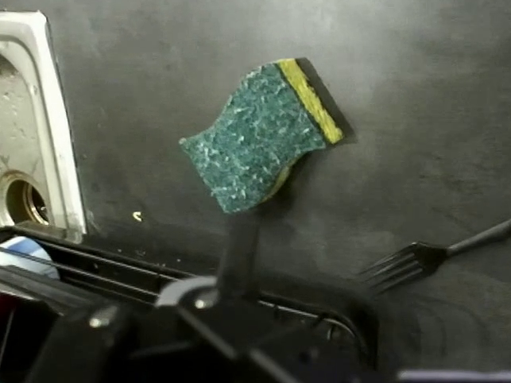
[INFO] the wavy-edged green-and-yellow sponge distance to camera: 41.2 centimetres
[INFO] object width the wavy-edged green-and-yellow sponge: 6.8 centimetres
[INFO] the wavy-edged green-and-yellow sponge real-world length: 11.7 centimetres
